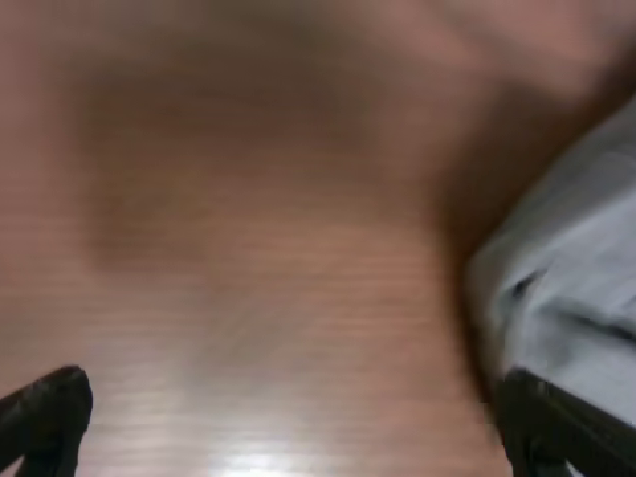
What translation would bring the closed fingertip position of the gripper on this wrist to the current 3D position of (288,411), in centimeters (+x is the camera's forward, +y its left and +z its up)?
(9.4, 0.7, -4.3)

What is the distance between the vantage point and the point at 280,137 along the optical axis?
187 mm

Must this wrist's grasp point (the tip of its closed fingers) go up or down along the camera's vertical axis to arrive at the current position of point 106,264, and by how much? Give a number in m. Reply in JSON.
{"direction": "up", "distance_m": 0.023}

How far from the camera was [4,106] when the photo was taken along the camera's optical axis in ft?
0.52

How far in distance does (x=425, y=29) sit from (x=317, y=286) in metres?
0.13

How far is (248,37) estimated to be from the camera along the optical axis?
0.600 ft

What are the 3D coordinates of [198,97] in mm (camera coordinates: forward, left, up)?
(178, 50, 59)

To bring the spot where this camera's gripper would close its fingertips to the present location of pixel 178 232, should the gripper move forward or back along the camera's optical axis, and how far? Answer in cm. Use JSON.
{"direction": "forward", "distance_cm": 8.1}

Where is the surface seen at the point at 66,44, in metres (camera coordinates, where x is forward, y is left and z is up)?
(0.164, 0.100, 0.077)

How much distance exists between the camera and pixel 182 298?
0.580 ft

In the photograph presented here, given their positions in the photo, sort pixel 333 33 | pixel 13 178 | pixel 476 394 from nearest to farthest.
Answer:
pixel 13 178, pixel 333 33, pixel 476 394

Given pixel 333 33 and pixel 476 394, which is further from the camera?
pixel 476 394

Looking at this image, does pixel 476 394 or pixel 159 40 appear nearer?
pixel 159 40

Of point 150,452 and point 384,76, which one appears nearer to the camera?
point 150,452

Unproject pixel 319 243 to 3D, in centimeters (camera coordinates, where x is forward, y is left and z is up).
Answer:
(19.2, -0.1, -0.2)

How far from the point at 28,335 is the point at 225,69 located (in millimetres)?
134

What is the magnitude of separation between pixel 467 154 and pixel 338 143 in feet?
0.21

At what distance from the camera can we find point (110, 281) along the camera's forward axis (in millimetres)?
169

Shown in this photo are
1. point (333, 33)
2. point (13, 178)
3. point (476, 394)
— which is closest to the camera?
point (13, 178)

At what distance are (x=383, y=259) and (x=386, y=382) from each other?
0.06 meters

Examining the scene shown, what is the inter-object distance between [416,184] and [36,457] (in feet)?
0.57

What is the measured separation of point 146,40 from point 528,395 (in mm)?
180

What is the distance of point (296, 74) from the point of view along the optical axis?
7.42 inches

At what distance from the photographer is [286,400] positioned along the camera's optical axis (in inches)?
7.44

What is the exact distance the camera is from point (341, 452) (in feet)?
0.64

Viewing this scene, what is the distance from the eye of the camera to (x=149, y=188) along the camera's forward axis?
0.568 ft

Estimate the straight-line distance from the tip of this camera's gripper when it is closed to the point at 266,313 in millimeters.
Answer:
93
